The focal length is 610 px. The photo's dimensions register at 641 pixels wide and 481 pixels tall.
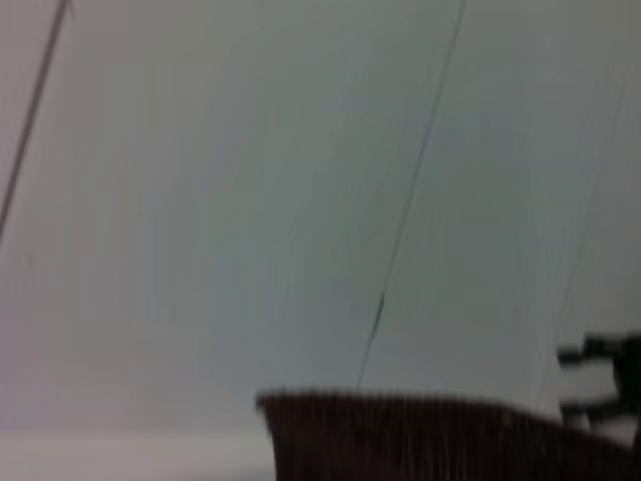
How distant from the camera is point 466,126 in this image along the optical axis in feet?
2.622

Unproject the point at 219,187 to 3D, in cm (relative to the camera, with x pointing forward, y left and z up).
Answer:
(65.7, 10.1, 6.0)

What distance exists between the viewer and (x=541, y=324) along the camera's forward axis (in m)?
0.949

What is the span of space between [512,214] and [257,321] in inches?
15.93

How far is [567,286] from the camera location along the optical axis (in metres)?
0.960

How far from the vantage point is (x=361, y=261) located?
2.509ft

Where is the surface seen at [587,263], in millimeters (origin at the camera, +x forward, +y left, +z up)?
(972, -432, -31)

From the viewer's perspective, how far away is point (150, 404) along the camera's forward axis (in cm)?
67.1

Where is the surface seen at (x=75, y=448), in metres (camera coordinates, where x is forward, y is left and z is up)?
(0.628, 0.243, -0.210)

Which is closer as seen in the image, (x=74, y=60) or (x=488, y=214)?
(x=74, y=60)

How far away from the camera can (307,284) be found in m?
0.734

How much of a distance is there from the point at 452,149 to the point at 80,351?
1.662 ft

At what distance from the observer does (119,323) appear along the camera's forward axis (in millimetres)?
637

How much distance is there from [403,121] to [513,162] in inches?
7.82

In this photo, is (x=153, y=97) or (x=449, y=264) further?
(x=449, y=264)

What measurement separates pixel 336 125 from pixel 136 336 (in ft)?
1.058

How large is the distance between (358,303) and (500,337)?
267mm

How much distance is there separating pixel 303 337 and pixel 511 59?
17.85 inches

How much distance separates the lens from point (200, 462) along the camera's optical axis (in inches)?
26.38

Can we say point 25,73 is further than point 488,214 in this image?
No

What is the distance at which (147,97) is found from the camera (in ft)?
1.976
